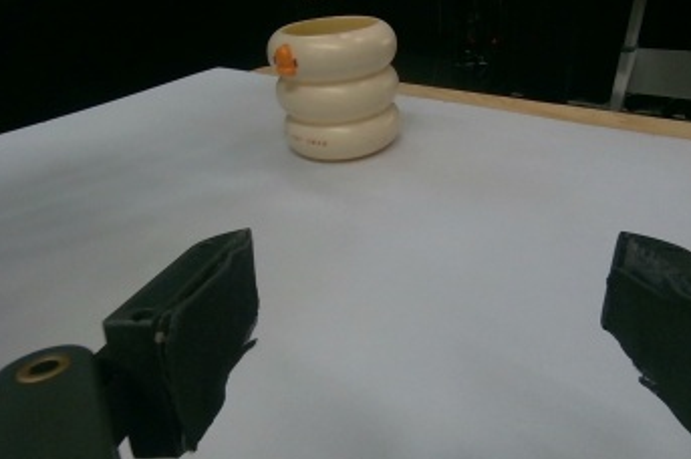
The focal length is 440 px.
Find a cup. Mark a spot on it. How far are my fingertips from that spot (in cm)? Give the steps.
Where the fingertips would meet: pixel (420, 256), depth ≈ 11.2 cm
Cup: pixel (331, 53), depth ≈ 31.3 cm
Forward = object depth - fingertip depth = 31.3 - 11.2 = 20.1 cm
Right of the fingertips ≈ -4.8 cm
Down from the fingertips ≈ -13.4 cm
Straight-line distance = √(forward² + right² + down²) = √(20.1² + (-4.8)² + (-13.4)²) = 24.6 cm
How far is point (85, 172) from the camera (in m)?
0.389
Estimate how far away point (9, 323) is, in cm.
23.5
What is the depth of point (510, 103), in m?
0.514
